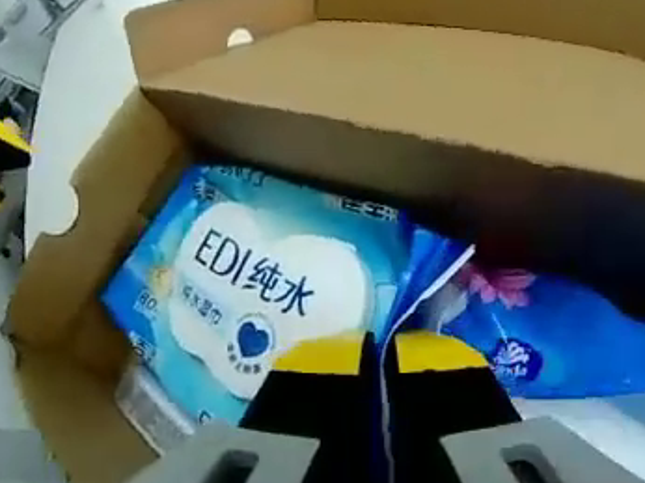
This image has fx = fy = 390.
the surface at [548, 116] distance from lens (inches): 3.8
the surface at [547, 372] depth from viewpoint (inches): 4.1
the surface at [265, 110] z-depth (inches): 5.2
